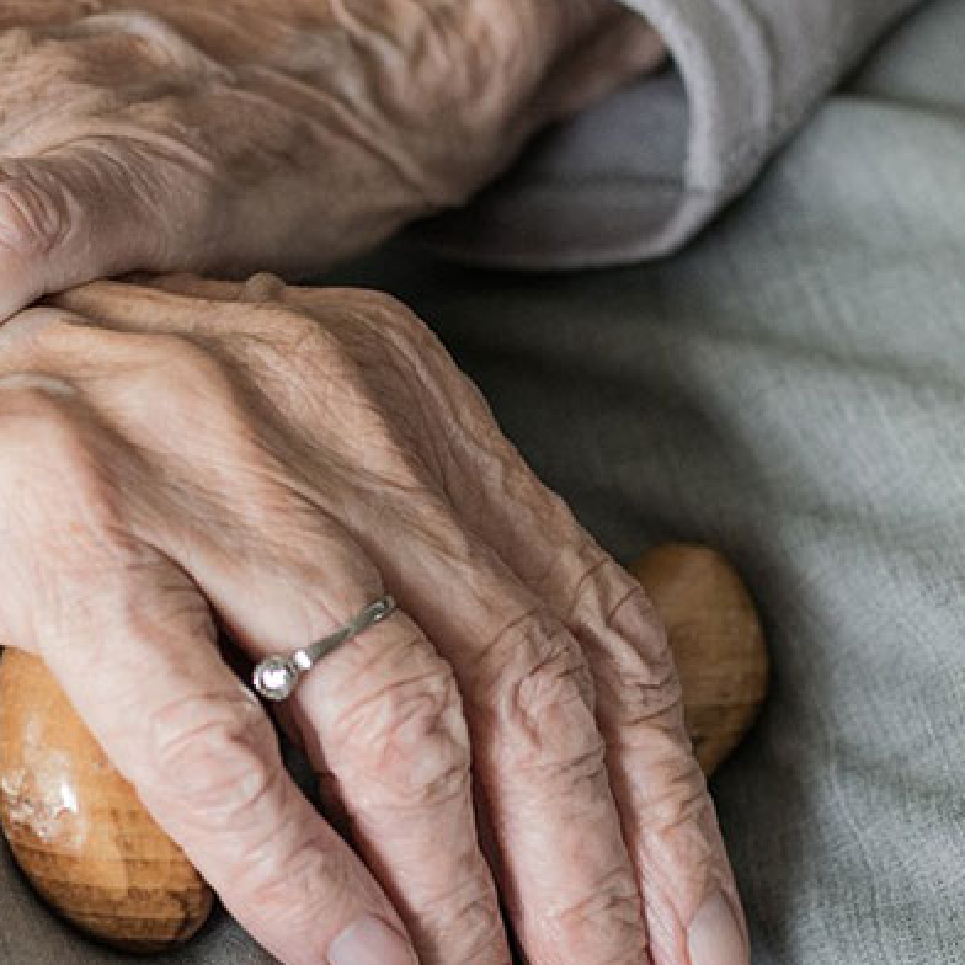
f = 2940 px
> In terms of distance from the camera, does the spot at <705, 483> exceed the spot at <574, 953>? Return a boolean.
true
> Is it the ring with gemstone at pixel <308, 656> or the spot at <269, 188> that's farther from the camera? Answer in a sentence.
The spot at <269, 188> is the farther one.
> What's the range from the camera to the spot at <835, 852>? Tell me briefly.
Maybe 18 inches.
